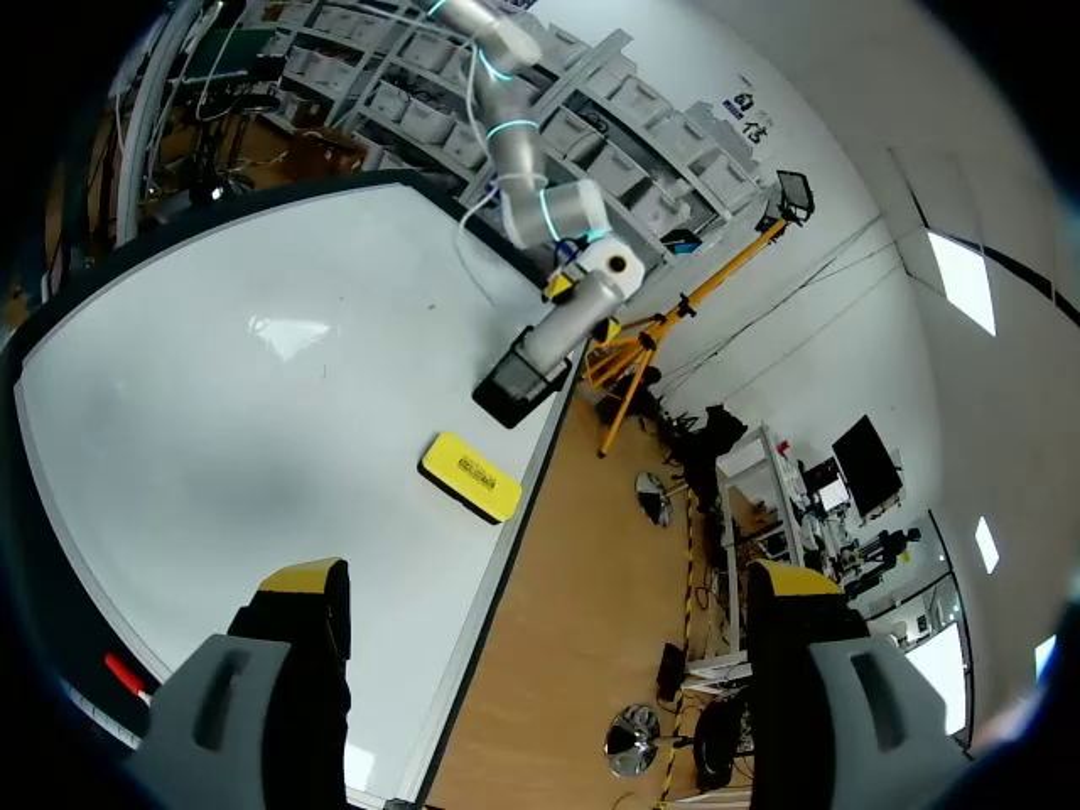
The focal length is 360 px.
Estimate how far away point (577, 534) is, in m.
1.560
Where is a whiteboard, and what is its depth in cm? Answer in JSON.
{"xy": [260, 361], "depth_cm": 27.4}
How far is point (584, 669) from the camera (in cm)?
115.3
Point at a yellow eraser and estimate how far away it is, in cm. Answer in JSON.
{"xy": [451, 464], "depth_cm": 34.8}
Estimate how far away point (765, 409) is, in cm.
266.1
